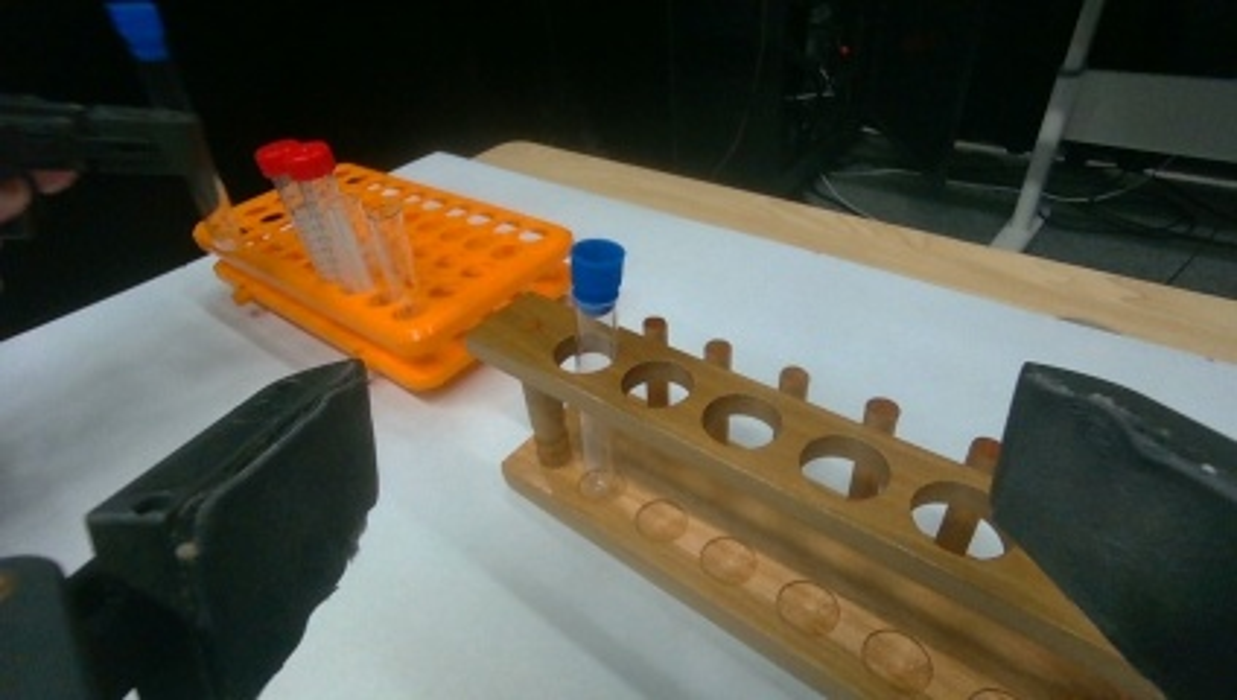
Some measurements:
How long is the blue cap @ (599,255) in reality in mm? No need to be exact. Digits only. 22
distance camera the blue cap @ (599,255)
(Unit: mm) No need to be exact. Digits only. 190
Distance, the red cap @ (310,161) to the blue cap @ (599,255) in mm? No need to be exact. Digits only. 175
